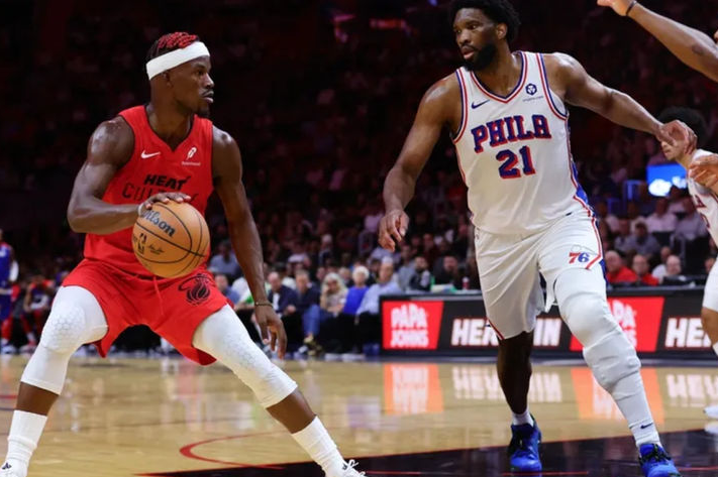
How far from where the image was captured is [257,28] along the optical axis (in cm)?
3247

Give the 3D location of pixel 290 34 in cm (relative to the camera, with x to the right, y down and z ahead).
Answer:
(-176, -522, 3222)

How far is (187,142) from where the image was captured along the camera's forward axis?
230 inches

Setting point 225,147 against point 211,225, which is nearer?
point 225,147

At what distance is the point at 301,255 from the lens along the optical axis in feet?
76.1

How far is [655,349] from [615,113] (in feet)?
34.4

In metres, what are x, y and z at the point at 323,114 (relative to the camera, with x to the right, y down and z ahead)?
(-0.85, -2.99, 30.28)

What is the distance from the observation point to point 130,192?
228 inches

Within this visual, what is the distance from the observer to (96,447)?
817cm

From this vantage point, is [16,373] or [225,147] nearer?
[225,147]

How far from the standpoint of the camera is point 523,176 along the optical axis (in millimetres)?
6607

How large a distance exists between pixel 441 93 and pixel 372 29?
25128 millimetres

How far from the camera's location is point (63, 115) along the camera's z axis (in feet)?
105

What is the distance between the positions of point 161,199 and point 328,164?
23755 millimetres

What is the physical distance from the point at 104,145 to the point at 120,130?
0.12m

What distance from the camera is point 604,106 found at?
6.64 metres

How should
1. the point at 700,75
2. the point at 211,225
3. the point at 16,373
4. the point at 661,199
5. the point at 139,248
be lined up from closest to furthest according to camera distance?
the point at 139,248, the point at 16,373, the point at 661,199, the point at 700,75, the point at 211,225

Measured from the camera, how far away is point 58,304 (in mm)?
5539

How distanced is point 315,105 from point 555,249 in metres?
24.4

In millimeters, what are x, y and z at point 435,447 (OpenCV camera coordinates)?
(489, 1333, 8023)

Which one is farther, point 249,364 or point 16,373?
point 16,373

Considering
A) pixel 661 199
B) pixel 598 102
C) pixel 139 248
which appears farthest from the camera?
pixel 661 199

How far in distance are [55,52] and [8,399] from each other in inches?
878
